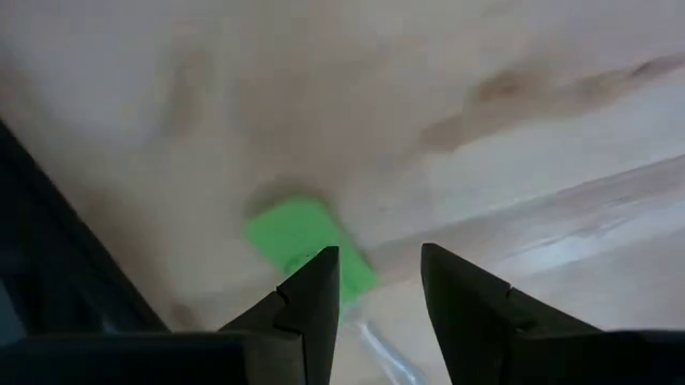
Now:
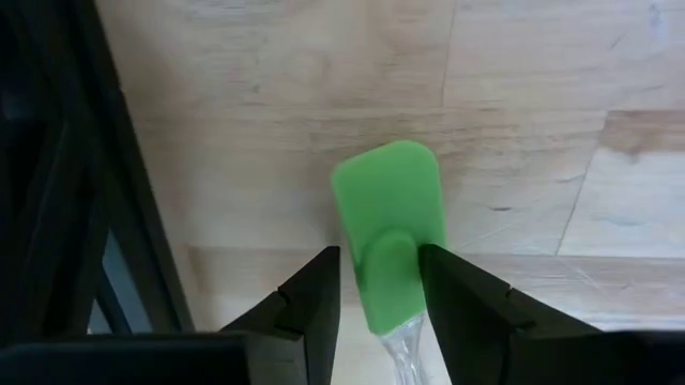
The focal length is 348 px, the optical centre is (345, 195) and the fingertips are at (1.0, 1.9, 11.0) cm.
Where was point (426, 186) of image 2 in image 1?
[320, 221]
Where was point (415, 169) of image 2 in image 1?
[308, 213]
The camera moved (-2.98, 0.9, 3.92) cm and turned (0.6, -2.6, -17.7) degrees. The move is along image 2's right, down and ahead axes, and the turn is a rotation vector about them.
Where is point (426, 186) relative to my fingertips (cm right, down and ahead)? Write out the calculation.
Same point in image 1: (320, 221)
Lens distortion: small
Without the rotation = (320, 221) rotated by (-0.6, 2.6, 17.7) degrees = (328, 218)
Parallax in x = 328 - 426 = -98 px
Pixels from centre = 328 - 345 = -17 px
Depth = (focal length * move right - pixels from centre * move ahead) / parallax = (348 * (-2.98) - (-17) * 3.92) / (-98) = (-1037.04 - (-66.64)) / (-98) = -970.4 / (-98) = 9.9 cm
Right of the camera = (x - centre x) * depth / focal length = (426 - 345) * 9.9 / 348 = 2.3 cm
Down from the camera = (y - centre y) * depth / focal length = (186 - 195) * 9.9 / 348 = -0.3 cm
Offset = (right, down, depth) - fingertips = (2.3, -0.3, 9.9) - (1.0, 1.9, 11.0) = (1.3, -2.2, -1.1) cm
Between the fingers? no
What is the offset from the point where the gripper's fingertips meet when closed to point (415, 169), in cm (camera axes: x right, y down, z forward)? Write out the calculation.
Same point in image 1: (308, 213)
Lens distortion: small
Without the rotation = (308, 213) rotated by (-0.6, 2.6, 17.7) degrees = (319, 207)
Parallax in x = 319 - 415 = -96 px
Pixels from centre = 319 - 345 = -26 px
Depth = (focal length * move right - pixels from centre * move ahead) / parallax = (348 * (-2.98) - (-26) * 3.92) / (-96) = (-1037.04 - (-101.92)) / (-96) = -935.12 / (-96) = 9.7 cm
Right of the camera = (x - centre x) * depth / focal length = (415 - 345) * 9.7 / 348 = 2.0 cm
Down from the camera = (y - centre y) * depth / focal length = (169 - 195) * 9.7 / 348 = -0.7 cm
Offset = (right, down, depth) - fingertips = (2.0, -0.7, 9.7) - (1.0, 1.9, 11.0) = (1.0, -2.6, -1.3) cm
Between the fingers? no
